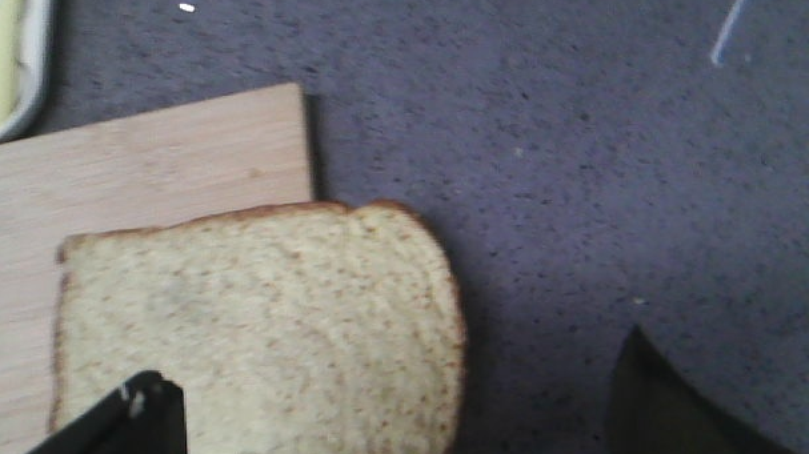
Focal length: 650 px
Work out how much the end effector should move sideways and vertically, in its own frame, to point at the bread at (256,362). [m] 0.046 m left, then 0.050 m down
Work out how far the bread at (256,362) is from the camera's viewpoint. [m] 0.226 m
